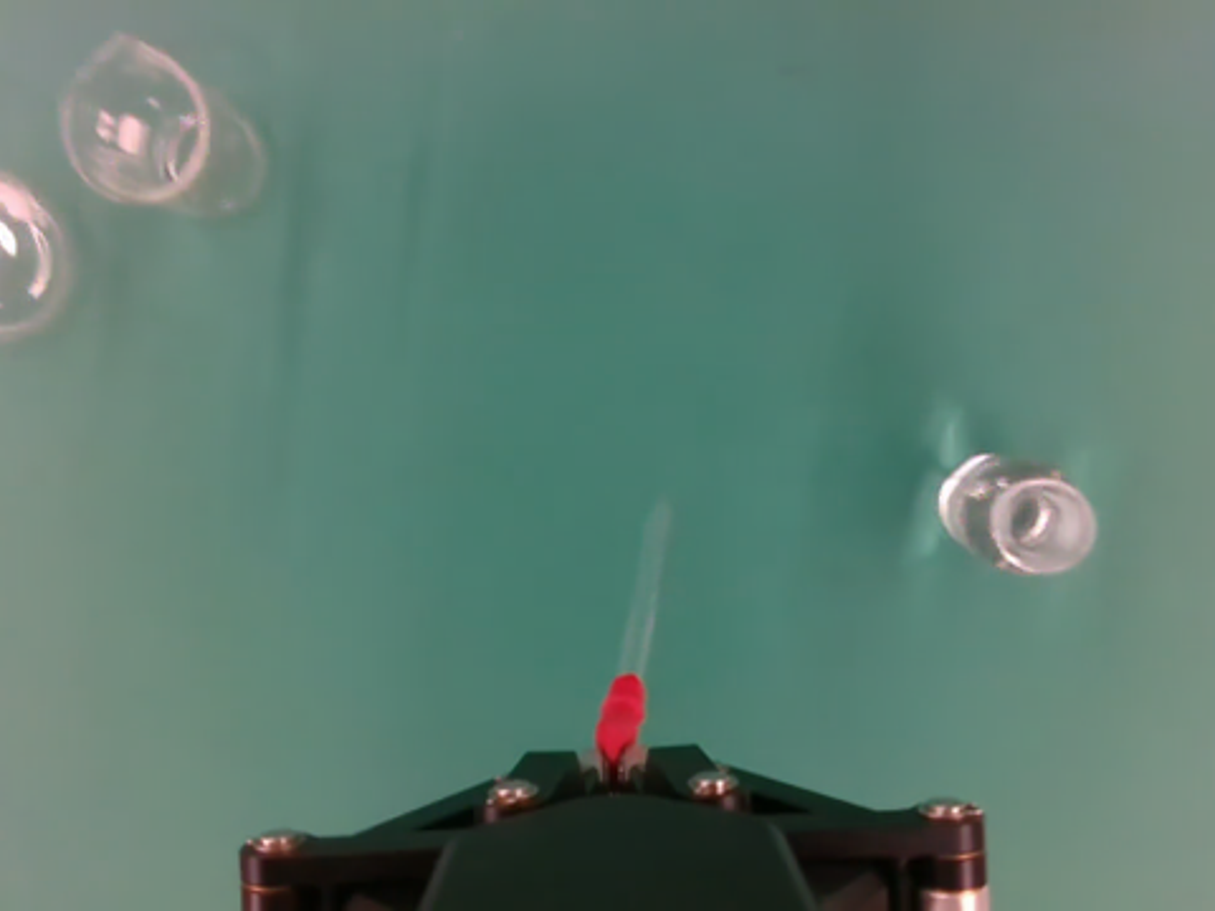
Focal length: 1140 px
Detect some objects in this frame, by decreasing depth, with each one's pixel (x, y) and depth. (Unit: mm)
1. clear glass beaker: [137, 127], 525 mm
2. clear glass beaker: [1018, 517], 447 mm

